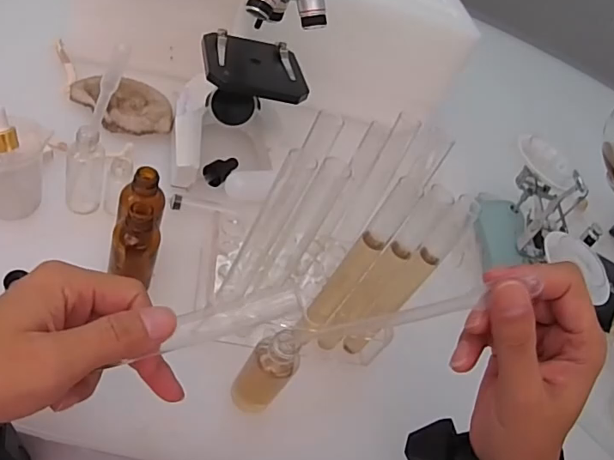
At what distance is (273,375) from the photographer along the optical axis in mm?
307

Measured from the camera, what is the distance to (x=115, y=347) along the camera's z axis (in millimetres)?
212

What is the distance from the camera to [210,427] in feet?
1.058

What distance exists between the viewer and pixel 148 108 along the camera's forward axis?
47.0 centimetres

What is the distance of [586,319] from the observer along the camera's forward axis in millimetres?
236

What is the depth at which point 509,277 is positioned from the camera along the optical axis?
9.47 inches

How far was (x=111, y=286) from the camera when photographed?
9.57 inches

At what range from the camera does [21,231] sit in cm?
35.3

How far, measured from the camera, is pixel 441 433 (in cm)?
30.6
